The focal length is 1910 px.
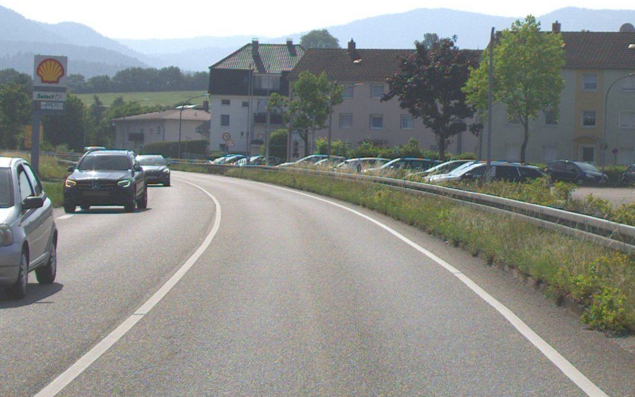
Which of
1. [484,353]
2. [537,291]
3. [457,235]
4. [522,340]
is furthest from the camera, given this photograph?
[457,235]

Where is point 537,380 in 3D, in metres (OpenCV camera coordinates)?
(1.54, 1.26, 13.27)

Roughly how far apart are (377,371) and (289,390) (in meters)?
1.36

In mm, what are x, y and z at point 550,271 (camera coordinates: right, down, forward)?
(2653, 827, 21648)

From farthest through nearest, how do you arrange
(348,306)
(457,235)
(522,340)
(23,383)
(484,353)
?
1. (457,235)
2. (348,306)
3. (522,340)
4. (484,353)
5. (23,383)

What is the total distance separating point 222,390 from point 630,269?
6860 mm

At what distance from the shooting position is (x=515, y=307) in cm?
1941

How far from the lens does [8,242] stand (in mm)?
20727

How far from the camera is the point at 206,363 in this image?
14313 millimetres

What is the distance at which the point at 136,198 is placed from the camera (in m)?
52.0

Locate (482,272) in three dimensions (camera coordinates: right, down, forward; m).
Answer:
(2.18, 0.97, 25.06)

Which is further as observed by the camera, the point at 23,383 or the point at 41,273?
the point at 41,273

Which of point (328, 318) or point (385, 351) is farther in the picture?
point (328, 318)

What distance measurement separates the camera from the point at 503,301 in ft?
66.4

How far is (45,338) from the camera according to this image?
1635 centimetres

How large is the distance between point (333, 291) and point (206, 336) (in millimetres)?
5416

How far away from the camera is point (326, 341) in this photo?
52.2ft

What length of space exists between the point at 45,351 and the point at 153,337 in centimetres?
138

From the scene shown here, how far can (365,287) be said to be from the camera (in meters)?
22.4

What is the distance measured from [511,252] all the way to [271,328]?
30.9 feet

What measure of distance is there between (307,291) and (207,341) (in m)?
5.91

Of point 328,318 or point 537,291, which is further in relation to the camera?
point 537,291

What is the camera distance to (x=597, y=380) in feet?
43.3
